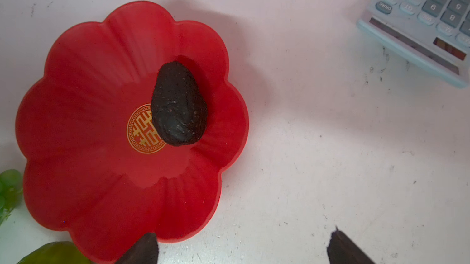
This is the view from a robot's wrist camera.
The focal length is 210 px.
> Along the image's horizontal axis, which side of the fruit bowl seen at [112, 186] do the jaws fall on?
right
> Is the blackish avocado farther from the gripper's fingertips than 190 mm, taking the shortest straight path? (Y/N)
N
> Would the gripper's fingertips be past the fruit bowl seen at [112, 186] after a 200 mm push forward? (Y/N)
Y
